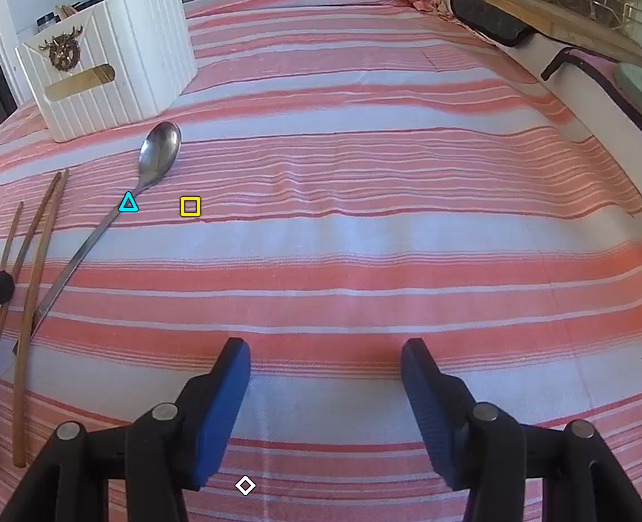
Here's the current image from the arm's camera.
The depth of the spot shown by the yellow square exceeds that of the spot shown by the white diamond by three inches.
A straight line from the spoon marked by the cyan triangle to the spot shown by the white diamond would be seven inches long.
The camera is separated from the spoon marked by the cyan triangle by eight inches.
